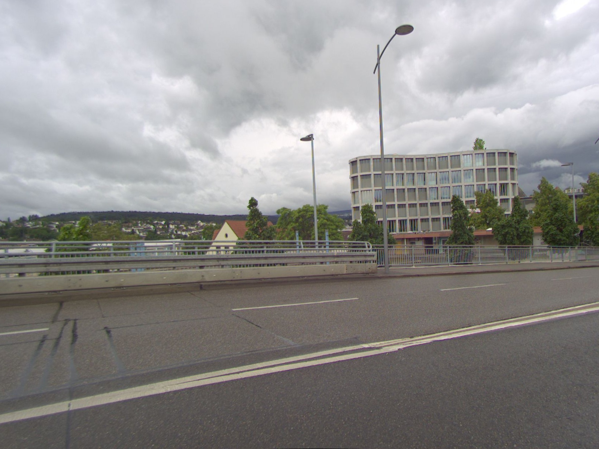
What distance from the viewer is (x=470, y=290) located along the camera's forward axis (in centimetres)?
922

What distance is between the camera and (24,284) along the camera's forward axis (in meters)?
8.56

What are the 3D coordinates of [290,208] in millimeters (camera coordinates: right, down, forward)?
(-1470, -2636, 62947)

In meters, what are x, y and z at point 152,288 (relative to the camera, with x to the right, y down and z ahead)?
(-3.77, 1.58, 9.70)

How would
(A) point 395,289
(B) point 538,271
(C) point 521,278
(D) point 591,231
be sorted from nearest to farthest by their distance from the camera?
1. (A) point 395,289
2. (C) point 521,278
3. (B) point 538,271
4. (D) point 591,231

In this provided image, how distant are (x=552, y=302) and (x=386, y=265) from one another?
267 inches

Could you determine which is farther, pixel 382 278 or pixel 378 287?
pixel 382 278

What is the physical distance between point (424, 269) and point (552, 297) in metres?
6.48

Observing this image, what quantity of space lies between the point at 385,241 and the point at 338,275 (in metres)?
2.81

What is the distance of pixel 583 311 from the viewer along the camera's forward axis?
6.48 metres

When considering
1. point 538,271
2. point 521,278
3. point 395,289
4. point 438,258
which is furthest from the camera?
point 438,258

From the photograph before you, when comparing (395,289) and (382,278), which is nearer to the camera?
(395,289)

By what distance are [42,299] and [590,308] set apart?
11.3 m

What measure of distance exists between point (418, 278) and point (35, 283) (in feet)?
34.5

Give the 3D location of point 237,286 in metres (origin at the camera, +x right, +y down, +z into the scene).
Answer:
(-1.76, 1.70, 10.59)

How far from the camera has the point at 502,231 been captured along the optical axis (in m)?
23.0

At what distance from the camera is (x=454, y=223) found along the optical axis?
20.1 m

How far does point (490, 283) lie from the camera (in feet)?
35.7

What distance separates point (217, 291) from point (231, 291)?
0.58m

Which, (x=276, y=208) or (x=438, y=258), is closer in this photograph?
(x=438, y=258)

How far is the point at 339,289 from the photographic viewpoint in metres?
9.45

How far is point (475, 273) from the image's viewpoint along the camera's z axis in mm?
13955

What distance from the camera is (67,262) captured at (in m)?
8.99
